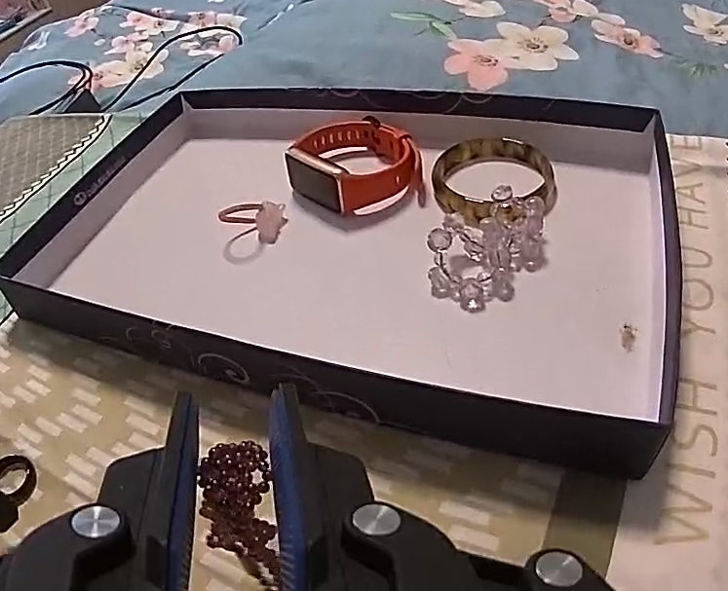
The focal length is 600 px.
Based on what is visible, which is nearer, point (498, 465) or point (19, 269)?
point (498, 465)

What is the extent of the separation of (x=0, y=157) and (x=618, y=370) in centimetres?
47.5

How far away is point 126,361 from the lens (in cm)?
24.4

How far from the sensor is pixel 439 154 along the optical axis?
1.045 ft

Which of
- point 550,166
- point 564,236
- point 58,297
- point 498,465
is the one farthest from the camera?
point 550,166

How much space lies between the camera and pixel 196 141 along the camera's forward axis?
0.376 metres

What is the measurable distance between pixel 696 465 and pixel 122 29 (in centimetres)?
109.3

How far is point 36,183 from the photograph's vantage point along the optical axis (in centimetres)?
37.8

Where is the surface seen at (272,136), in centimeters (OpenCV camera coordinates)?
(-5.5, -9.8, 35.8)

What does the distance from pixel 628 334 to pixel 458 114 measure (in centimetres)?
15.5

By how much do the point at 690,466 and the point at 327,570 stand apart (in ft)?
0.512

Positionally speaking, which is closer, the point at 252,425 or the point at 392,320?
the point at 252,425

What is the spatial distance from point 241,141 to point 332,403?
21.6 cm

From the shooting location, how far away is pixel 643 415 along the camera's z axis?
19.0 cm

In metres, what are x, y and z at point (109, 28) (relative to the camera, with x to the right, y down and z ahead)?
(-0.456, -0.502, 0.963)

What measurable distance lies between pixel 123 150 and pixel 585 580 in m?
0.336

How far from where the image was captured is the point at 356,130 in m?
0.325

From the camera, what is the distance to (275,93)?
0.347 m

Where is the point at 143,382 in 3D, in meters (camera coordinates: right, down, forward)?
(-0.090, 0.037, 0.235)

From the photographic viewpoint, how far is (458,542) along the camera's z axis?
17.2 centimetres

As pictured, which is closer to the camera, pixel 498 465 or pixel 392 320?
pixel 498 465

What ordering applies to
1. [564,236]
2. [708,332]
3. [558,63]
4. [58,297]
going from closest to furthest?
[708,332]
[58,297]
[564,236]
[558,63]

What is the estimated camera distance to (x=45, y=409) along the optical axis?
0.749ft
